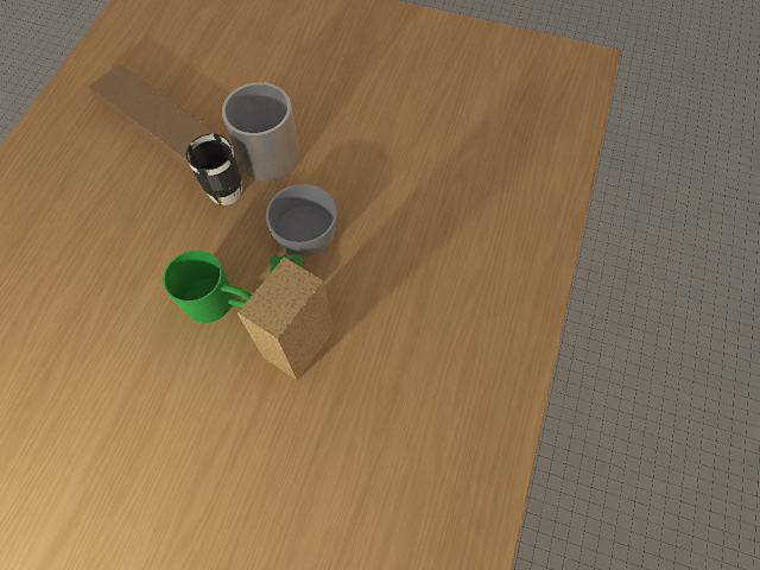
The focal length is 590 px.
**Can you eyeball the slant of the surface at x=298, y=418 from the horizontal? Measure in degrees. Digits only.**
0

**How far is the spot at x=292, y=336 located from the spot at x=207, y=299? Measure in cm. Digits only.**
14.9

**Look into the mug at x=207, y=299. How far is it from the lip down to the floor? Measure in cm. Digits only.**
7.3

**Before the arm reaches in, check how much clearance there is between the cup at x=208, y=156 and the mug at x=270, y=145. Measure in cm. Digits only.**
1.1

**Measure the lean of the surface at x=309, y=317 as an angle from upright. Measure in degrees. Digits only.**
0

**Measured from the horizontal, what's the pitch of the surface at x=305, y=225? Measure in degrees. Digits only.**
0

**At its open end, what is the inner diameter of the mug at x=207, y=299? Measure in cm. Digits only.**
7.1

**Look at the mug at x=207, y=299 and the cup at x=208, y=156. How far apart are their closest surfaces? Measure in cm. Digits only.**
11.3

